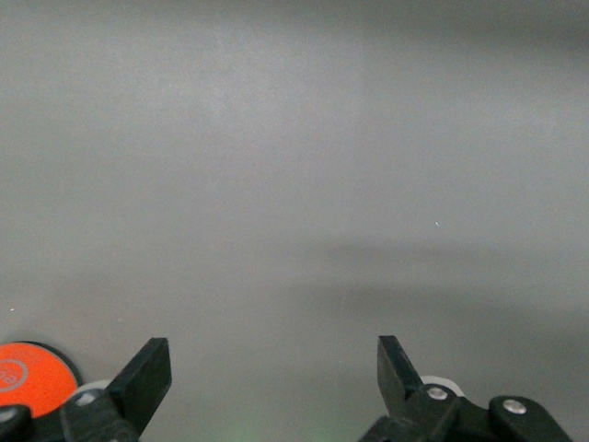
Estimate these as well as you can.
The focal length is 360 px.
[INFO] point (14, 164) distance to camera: 0.56 meters
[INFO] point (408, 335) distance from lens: 0.60 meters
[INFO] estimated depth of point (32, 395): 0.54 meters
